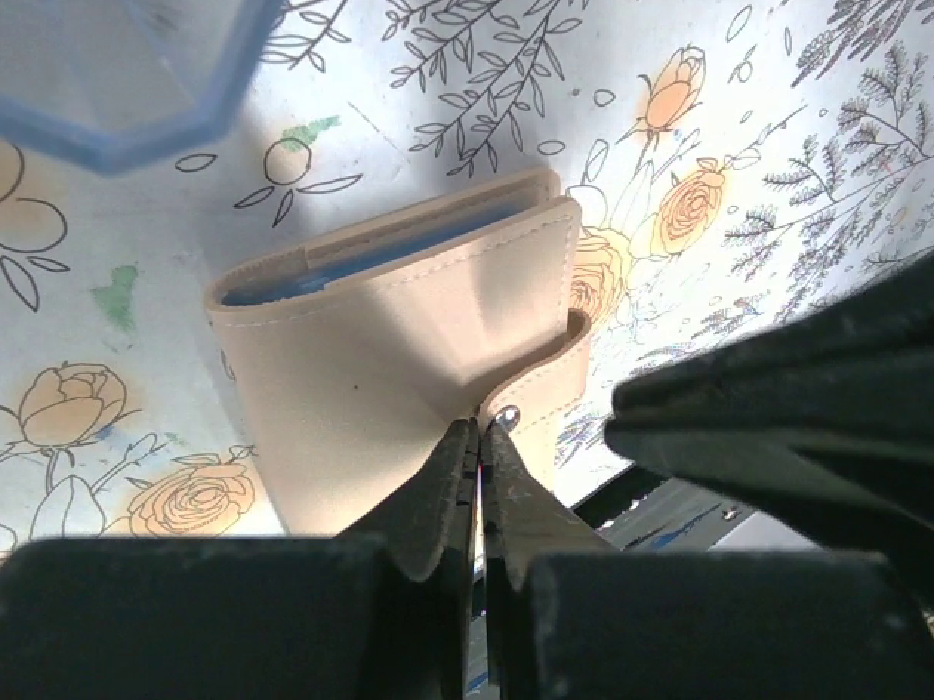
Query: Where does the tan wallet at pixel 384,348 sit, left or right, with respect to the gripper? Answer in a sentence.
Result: In the photo, the tan wallet at pixel 384,348 is found to the left of the gripper.
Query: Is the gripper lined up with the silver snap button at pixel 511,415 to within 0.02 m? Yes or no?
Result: Yes
